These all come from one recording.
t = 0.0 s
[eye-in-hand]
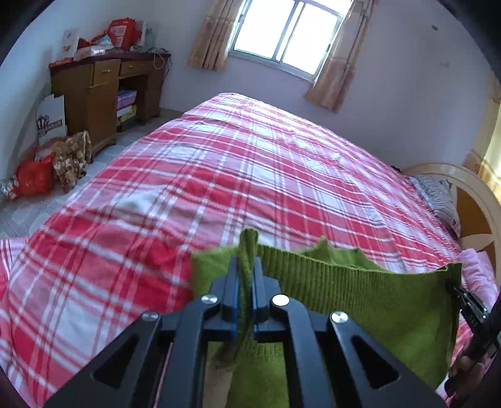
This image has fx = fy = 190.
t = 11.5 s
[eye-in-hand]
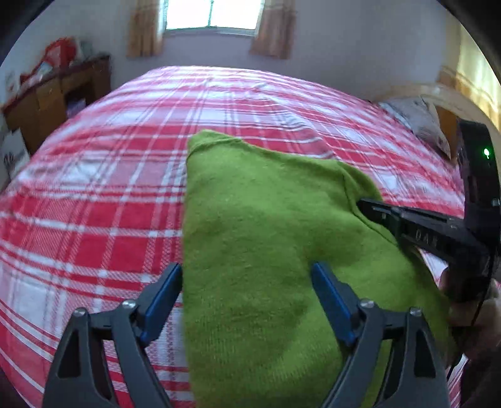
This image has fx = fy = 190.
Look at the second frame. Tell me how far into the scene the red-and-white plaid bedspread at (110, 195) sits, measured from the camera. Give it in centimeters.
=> 16.1cm
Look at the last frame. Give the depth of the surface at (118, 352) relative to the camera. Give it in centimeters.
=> 4.1cm
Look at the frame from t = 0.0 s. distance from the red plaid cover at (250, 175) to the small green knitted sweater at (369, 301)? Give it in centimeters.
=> 27.3cm
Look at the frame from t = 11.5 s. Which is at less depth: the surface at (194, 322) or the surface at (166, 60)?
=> the surface at (194, 322)
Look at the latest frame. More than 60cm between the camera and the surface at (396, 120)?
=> yes
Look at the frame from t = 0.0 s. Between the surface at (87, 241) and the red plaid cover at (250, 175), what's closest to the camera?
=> the surface at (87, 241)
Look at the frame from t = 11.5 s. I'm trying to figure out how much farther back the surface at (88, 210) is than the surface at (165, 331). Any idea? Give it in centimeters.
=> 4.7cm
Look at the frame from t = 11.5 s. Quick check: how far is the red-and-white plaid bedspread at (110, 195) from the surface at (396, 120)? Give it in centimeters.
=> 141.8cm
